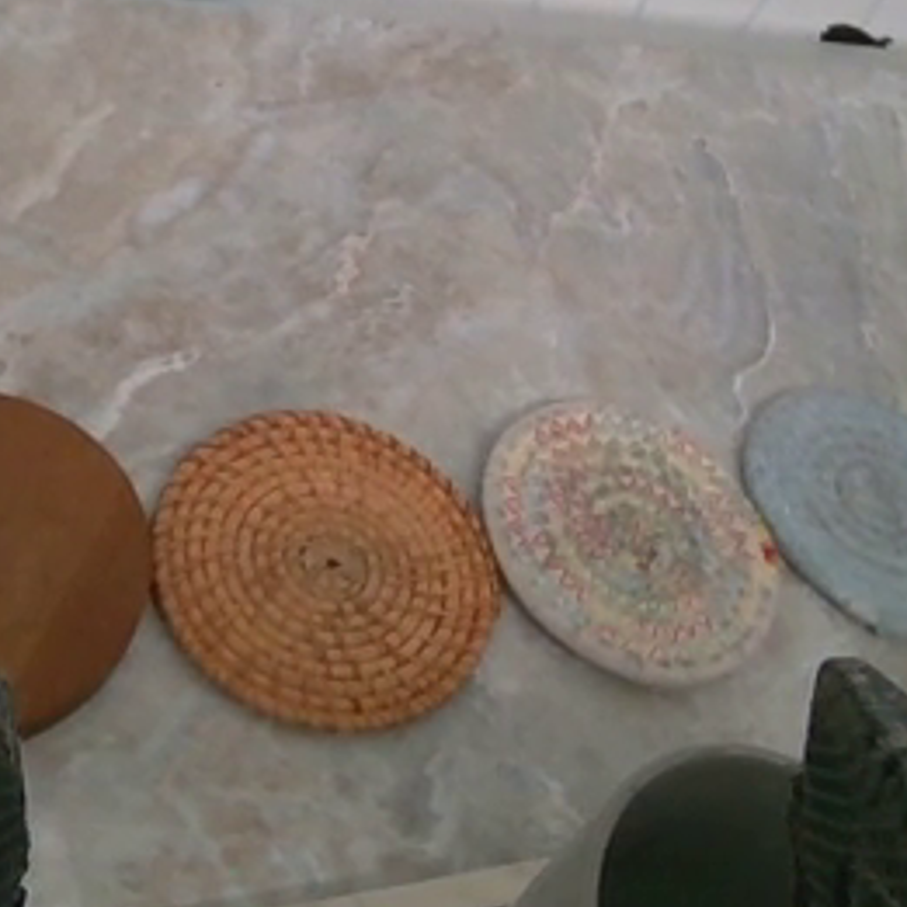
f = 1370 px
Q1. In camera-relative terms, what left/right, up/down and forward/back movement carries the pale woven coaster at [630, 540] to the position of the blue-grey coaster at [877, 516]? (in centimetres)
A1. Right: 9.7 cm; up: 0.0 cm; forward: 4.2 cm

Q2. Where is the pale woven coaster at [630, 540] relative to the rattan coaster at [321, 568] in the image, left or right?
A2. Right

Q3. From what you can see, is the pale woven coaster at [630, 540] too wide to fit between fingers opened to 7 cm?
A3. Yes

